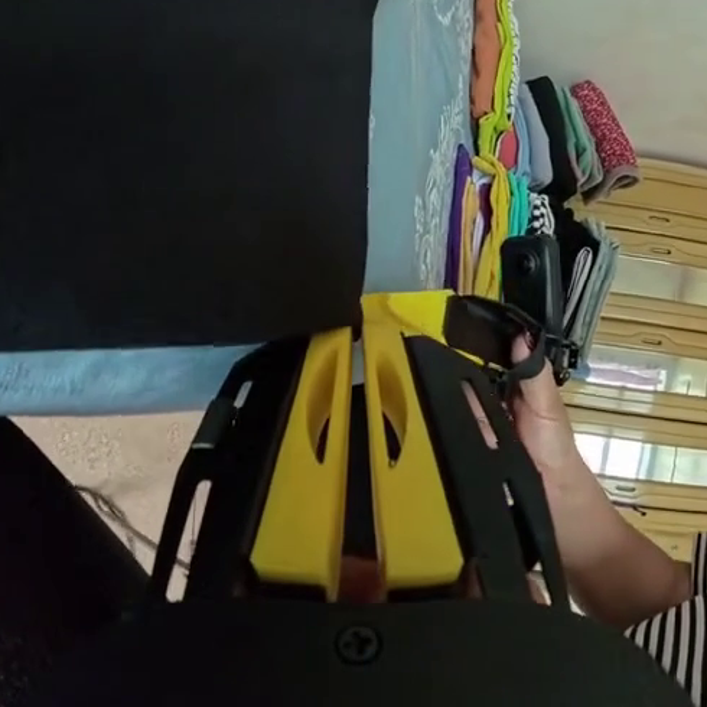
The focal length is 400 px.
The camera is separated from point (472, 71) by 702 millimetres.
Seen from the camera, of point (267, 661) and point (567, 51) the further one is point (567, 51).
Looking at point (448, 202) and point (673, 403), what sits nearer the lens is point (448, 202).
Along the camera's viewing axis, point (678, 277) is 1392 millimetres out.
Seen from the camera, point (677, 241) lies at a depth of 1358 millimetres.
Measured in 3D, the distance from point (567, 51) to point (673, 403) is 1453 millimetres.
